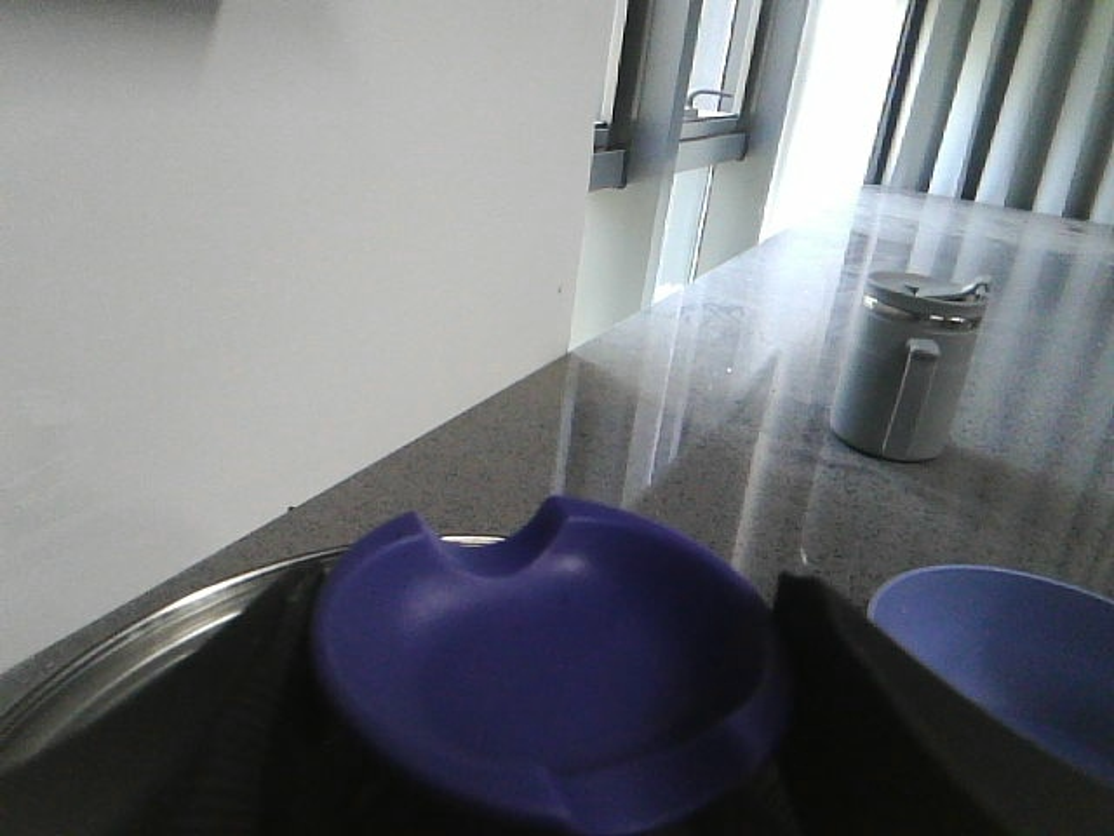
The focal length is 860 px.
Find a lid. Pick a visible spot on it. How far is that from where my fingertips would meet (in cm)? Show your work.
Where the fingertips would meet: at (555, 627), depth ≈ 11.6 cm
Lid: at (923, 295), depth ≈ 63.5 cm
Forward = object depth − fingertip depth = 63.5 − 11.6 = 51.9 cm
Right of the fingertips ≈ 26.9 cm
Down from the fingertips ≈ -9.7 cm
Total distance = √(forward² + right² + down²) = √(51.9² + 26.9² + (-9.7)²) = 59.3 cm
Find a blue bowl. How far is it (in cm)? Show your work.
Location: (575, 674)
Edge pixels: (319, 601), (785, 718)
Apparent size = √((785 − 319)² + (718 − 601)²) = 480 px
True size ≈ 5.3 cm
Depth = focal length × true size / apparent size = 860 × 5.3 / 480 = 9.5 cm
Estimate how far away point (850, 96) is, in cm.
219.0
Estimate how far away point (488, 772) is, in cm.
8.2
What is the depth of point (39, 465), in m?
0.34
